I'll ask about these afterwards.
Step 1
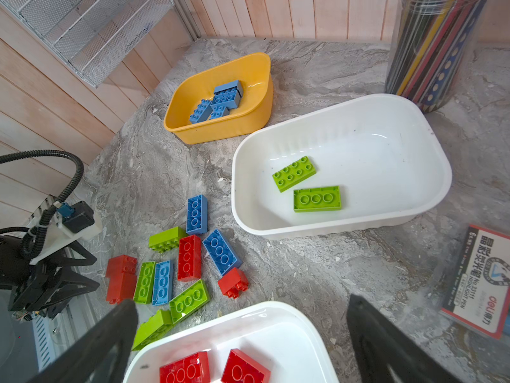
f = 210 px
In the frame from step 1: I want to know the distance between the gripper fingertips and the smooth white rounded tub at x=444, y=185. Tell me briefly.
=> I estimate 23.9 cm.
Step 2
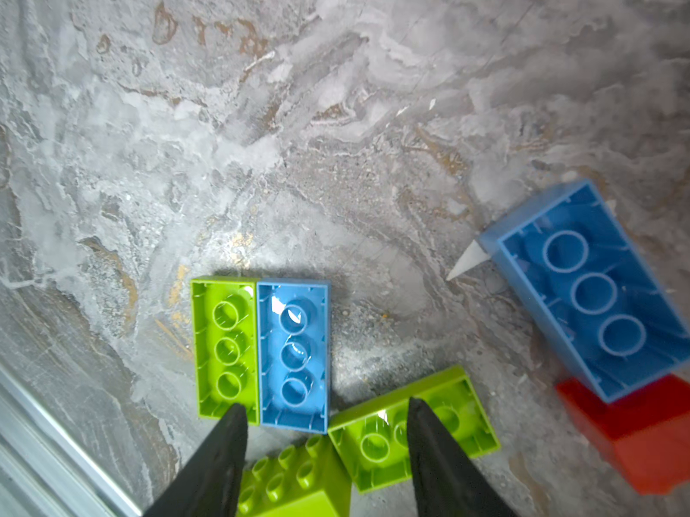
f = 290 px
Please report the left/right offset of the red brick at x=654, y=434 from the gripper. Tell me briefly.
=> 10.4 cm to the right to line up with the red brick at x=654, y=434.
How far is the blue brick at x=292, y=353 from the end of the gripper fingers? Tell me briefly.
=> approx 4.2 cm
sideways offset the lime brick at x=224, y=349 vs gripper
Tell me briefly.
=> From here, 4.6 cm to the left.
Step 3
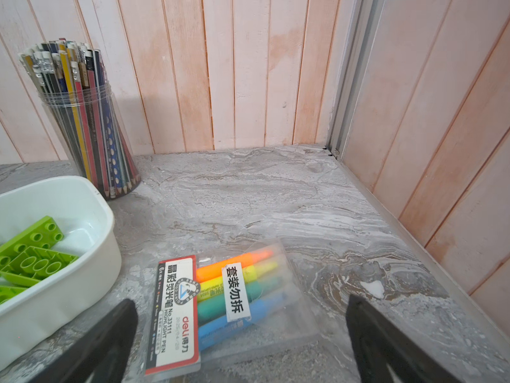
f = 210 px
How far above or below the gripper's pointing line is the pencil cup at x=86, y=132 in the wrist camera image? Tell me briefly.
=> Target offset 2.2 cm up.
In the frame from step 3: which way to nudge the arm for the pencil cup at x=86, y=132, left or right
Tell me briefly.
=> Easy: left.
